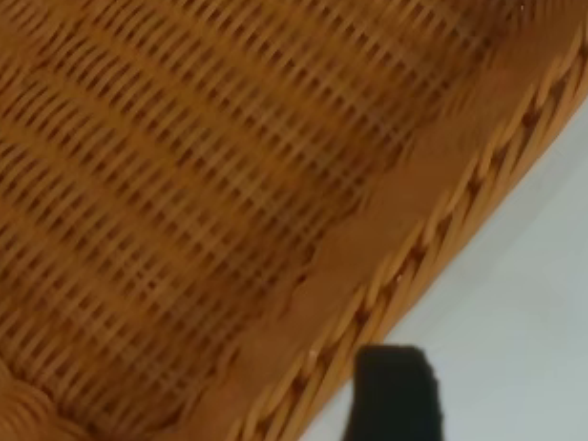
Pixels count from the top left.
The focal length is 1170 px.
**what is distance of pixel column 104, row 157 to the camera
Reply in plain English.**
The distance between the camera and pixel column 104, row 157 comes out to 41.9 centimeters.

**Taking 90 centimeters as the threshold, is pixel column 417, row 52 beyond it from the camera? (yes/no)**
No.

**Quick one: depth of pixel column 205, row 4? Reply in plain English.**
Pixel column 205, row 4 lies at roughly 44.0 centimeters from the camera.

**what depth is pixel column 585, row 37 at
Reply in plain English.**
The distance between the lens and pixel column 585, row 37 is 34.7 centimeters.

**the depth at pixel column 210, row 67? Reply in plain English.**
Measured from the camera, pixel column 210, row 67 is 42.9 centimeters away.

